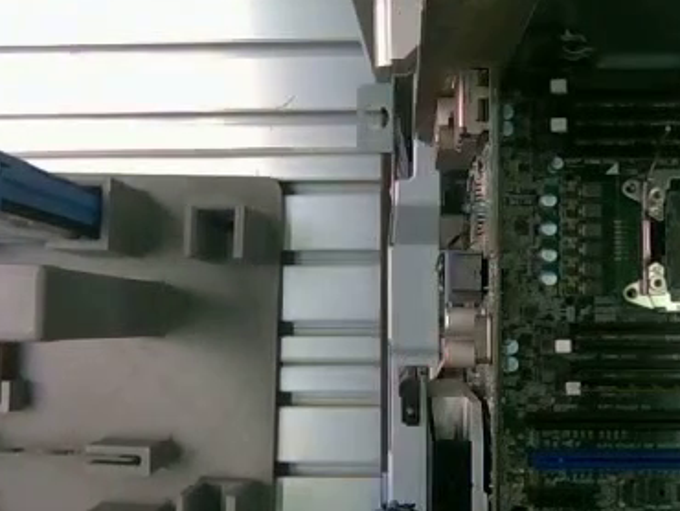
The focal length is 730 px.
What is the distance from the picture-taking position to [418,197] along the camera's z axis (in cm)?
25.6

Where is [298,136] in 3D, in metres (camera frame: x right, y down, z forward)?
(-0.022, -0.067, 0.426)

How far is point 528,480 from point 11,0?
1.326ft

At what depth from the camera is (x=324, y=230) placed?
0.419 metres

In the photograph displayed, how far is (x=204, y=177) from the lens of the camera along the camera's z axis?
426mm

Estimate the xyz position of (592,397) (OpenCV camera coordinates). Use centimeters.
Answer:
(13.4, 7.5, 36.7)

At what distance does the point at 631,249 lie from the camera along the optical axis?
1.216ft

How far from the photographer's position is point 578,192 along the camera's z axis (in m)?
0.377

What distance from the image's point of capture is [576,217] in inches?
14.82

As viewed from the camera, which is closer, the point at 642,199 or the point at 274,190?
the point at 642,199

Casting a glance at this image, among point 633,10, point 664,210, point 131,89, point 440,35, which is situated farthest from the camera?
point 131,89

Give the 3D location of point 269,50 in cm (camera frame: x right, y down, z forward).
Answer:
(-3.9, -11.7, 43.3)

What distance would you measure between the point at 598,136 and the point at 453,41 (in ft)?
0.850

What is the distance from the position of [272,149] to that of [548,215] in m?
0.161

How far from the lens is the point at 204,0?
17.35 inches

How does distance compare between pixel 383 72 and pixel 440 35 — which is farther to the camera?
pixel 383 72

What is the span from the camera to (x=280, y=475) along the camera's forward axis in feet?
1.345

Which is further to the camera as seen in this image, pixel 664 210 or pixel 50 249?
pixel 50 249

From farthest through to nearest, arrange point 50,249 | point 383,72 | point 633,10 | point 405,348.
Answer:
point 50,249
point 633,10
point 383,72
point 405,348

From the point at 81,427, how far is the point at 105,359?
0.134 ft

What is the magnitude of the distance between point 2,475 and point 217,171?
0.211 metres

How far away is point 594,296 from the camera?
1.220 ft

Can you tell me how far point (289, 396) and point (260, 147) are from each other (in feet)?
0.469
